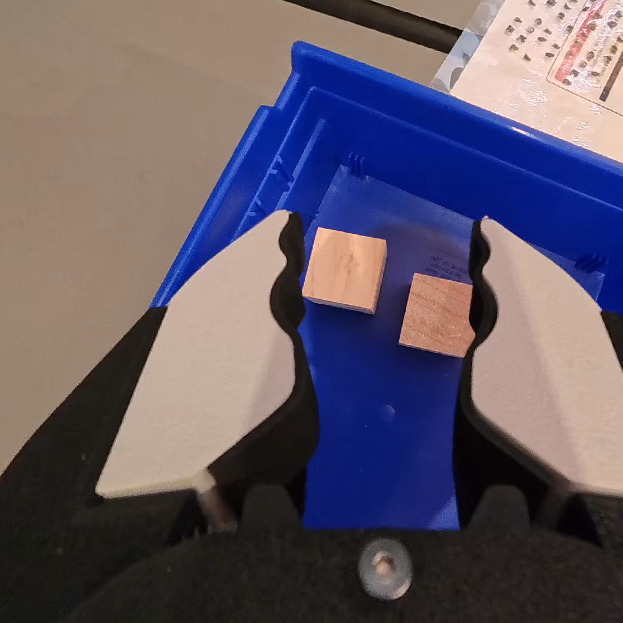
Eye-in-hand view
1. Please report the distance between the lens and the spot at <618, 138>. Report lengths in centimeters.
Estimated at 25.4cm.
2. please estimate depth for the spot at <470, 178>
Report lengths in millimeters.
That's 224mm.
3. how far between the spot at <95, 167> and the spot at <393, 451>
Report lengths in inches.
approx 10.5in
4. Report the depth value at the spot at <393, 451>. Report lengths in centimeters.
Roughly 26.8cm.
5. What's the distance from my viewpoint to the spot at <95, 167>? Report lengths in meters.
Roughly 0.322m from the viewpoint.
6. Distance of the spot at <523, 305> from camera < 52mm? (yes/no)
No
